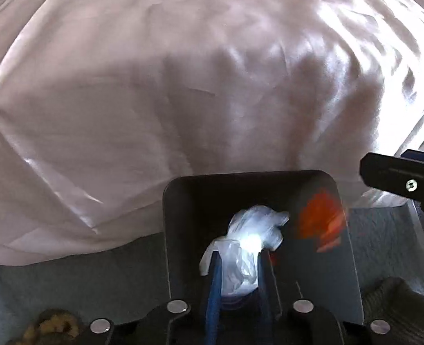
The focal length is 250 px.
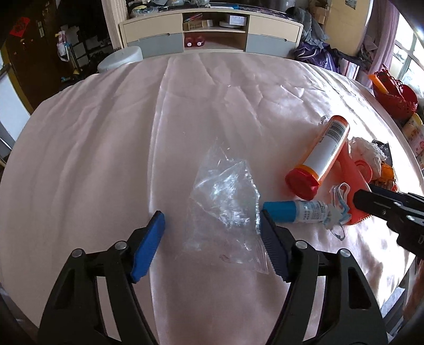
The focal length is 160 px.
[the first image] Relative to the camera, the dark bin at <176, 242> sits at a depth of 22.9 cm.
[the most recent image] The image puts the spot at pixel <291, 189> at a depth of 12.9 cm.
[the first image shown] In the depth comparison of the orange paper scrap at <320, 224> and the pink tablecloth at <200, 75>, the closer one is the pink tablecloth.
